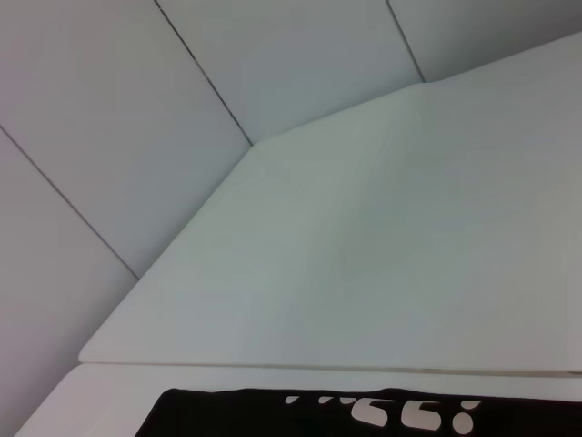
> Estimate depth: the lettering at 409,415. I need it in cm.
Around 39.2 cm
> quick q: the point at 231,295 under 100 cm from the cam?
Yes
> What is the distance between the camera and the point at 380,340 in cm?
Around 50.3 cm
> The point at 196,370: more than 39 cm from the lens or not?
Yes
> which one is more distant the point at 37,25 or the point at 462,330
The point at 37,25
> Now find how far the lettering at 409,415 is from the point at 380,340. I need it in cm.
Around 11.5 cm
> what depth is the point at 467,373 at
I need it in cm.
Around 42.5 cm
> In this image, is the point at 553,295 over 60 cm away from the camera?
No
